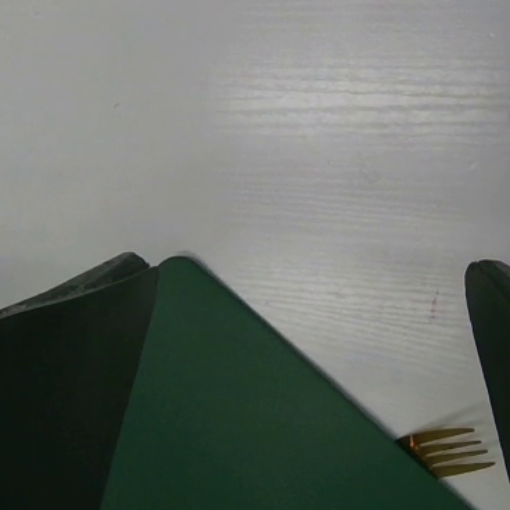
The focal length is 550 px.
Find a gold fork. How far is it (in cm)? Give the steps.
Pixel: (437, 455)
Edge pixels: (441, 430), (450, 476)
Size in the image = √((450 - 441)² + (476 - 430)²) = 47 px
Physical size ≈ 2.3 cm
Distance = focal length · physical size / size in the image = 550 · 2.3 / 47 = 26.9 cm
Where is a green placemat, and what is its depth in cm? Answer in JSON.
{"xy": [240, 438], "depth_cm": 29.8}
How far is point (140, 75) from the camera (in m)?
0.306
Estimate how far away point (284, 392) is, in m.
0.288
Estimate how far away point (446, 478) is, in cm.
26.6
